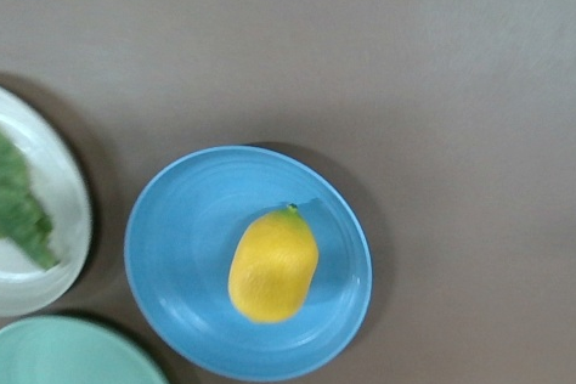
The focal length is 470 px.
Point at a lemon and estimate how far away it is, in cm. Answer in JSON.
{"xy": [276, 255], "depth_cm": 32.4}
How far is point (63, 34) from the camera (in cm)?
35.2
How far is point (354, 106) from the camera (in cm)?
34.6
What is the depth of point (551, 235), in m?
0.361
